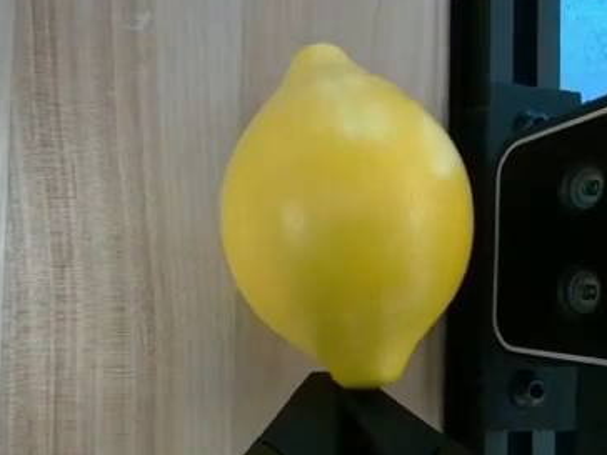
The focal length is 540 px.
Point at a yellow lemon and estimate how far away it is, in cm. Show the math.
Pixel: (347, 190)
Opposite edges: (272, 326), (421, 107)
Apparent size = √((421 - 272)² + (326 - 107)²) = 265 px
Real size ≈ 4.7 cm
Depth = focal length × real size / apparent size = 540 × 4.7 / 265 = 9.6 cm
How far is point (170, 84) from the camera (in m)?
0.113
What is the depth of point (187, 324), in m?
0.114
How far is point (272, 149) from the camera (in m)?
0.094
